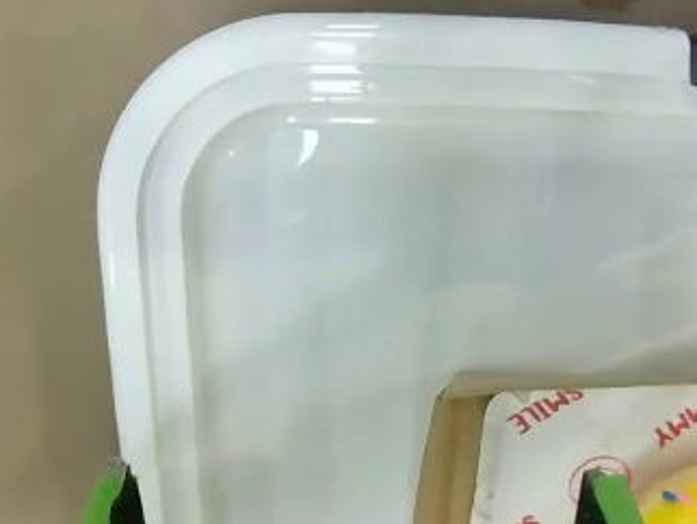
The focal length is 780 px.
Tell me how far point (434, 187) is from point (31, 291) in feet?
0.36

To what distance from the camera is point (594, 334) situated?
7.46 inches

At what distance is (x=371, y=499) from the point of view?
0.21m

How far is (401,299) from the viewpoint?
7.40 inches

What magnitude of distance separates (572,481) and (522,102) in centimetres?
10.6

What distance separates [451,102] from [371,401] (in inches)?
3.13

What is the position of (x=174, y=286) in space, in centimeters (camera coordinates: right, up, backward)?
(-4.0, -0.6, -17.5)

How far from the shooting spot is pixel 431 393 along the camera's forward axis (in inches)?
7.70

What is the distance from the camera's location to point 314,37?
15.4 centimetres

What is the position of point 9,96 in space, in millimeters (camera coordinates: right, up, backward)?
(-87, 43, -186)

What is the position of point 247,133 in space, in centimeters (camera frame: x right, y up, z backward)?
(-2.2, 2.9, -17.2)

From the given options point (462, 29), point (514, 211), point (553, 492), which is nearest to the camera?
point (462, 29)

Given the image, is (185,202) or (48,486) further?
(48,486)

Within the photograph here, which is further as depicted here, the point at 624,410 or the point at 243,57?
the point at 624,410

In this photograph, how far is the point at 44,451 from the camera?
0.22m

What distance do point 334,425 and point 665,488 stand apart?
0.292 feet

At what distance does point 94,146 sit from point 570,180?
0.12 m

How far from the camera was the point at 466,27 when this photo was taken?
0.15 meters

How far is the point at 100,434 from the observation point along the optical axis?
213 mm

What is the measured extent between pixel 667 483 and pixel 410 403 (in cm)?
7.2

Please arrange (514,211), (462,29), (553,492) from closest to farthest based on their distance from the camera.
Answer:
(462,29) < (514,211) < (553,492)

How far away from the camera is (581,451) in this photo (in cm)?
20.0

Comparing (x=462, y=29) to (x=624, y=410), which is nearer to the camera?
(x=462, y=29)
